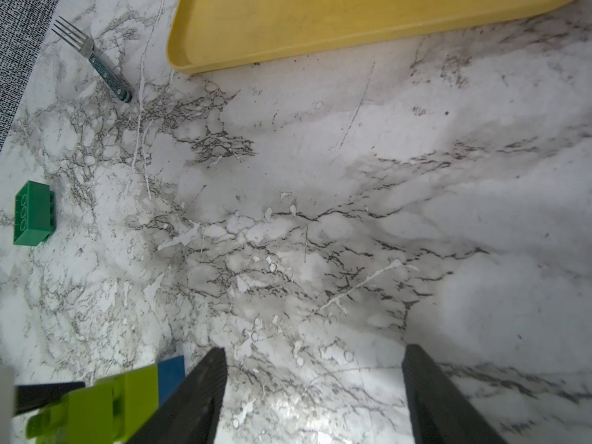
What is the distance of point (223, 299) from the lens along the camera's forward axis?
0.185 m

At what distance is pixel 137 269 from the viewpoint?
238 mm

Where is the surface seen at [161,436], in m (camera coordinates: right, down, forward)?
(-0.031, 0.046, 0.063)

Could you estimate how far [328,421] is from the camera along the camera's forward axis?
0.137 m

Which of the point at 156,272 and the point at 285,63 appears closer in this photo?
the point at 285,63

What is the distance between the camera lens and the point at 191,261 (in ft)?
0.680

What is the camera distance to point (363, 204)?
14.7 cm

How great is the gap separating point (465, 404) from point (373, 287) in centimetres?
7.1

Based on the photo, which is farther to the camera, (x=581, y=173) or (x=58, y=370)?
(x=58, y=370)

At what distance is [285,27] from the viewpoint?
19.7cm

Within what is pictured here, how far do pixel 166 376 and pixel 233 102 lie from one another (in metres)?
0.190

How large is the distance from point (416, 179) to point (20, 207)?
43.9 centimetres

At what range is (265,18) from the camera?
0.210 meters

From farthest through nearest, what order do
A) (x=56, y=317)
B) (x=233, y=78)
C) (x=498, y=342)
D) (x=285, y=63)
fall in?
(x=56, y=317), (x=233, y=78), (x=285, y=63), (x=498, y=342)

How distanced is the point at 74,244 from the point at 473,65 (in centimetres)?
38.4

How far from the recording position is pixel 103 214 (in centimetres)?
28.3

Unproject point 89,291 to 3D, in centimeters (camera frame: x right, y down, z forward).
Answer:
(-19.8, 6.2, 26.8)
